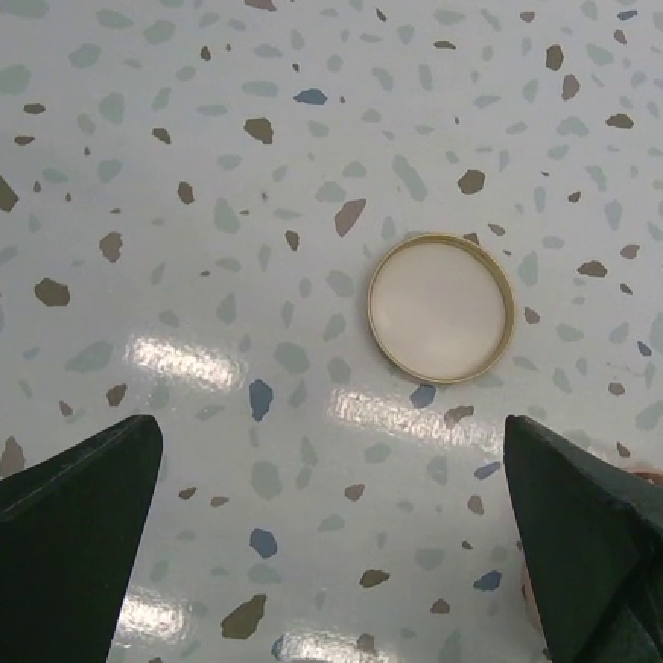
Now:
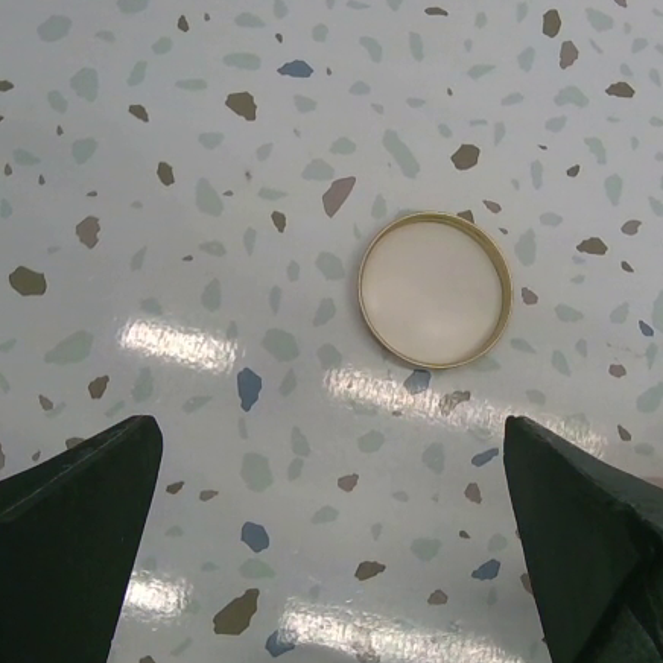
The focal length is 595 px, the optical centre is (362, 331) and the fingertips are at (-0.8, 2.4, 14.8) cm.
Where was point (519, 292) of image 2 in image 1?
[522, 312]
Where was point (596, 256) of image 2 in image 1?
[596, 278]
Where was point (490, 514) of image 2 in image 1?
[491, 526]
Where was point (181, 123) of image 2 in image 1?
[201, 146]
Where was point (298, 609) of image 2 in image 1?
[304, 614]
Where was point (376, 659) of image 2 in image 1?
out of view
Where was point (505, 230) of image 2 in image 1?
[509, 252]
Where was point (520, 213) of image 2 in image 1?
[524, 236]
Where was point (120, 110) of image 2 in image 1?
[144, 133]
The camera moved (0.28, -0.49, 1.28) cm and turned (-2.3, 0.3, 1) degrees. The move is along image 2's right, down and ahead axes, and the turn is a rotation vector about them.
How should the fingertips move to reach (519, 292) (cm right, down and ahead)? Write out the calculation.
Match in image 1: (522, 312)
Lens distortion: small
With the camera's turn undone = (522, 312) rotated by (2.3, -0.3, -1) degrees = (518, 285)
Disparity in y = 285 − 292 = -7 px, too small to triangulate
Estimated depth ≈ 33.6 cm
Right of the camera = (x − centre x) × depth / focal length = (519 − 362) × 33.6 / 595 = 8.9 cm
Down from the camera = (y − centre y) × depth / focal length = (292 − 331) × 33.6 / 595 = -2.2 cm
From the fingertips = (right, down, depth) − fingertips = (8.9, -2.2, 33.6) − (-0.8, 2.4, 14.8) = (9.7, -4.6, 18.8) cm
Would the fingertips close on that exact spot? no
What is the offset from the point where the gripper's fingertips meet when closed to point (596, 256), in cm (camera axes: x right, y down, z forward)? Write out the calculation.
Match in image 1: (596, 278)
Lens distortion: small
With the camera's turn undone = (596, 278) rotated by (2.3, -0.3, -1) degrees = (592, 250)
Disparity in y = 250 − 256 = -6 px, too small to triangulate
Estimated depth ≈ 34.7 cm
Right of the camera ≈ 13.8 cm
Down from the camera ≈ -4.4 cm
From the fingertips = (right, down, depth) − fingertips = (13.8, -4.4, 34.7) − (-0.8, 2.4, 14.8) = (14.6, -6.8, 19.9) cm
Would the fingertips close on that exact spot? no
